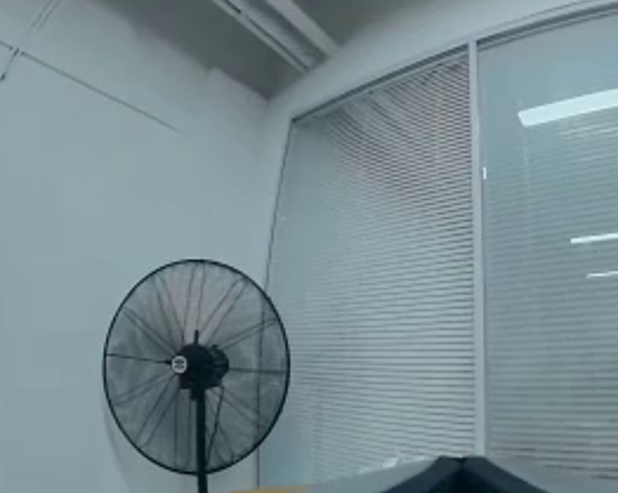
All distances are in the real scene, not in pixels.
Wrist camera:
direct distance the point at (152, 362)–the point at (489, 319): 1.2 meters
the pedestal fan at pixel (194, 366) z distance from camera: 1.4 meters
the point at (251, 444) observed depth: 1.3 meters
the point at (340, 45) depth estimate: 2.1 meters
estimated 3D distance, the point at (534, 395) to the point at (222, 484): 1.4 meters
the point at (340, 45) to the pedestal fan at pixel (194, 366) straight line: 1.9 meters
lens-to-point at (274, 376) distance: 1.4 meters
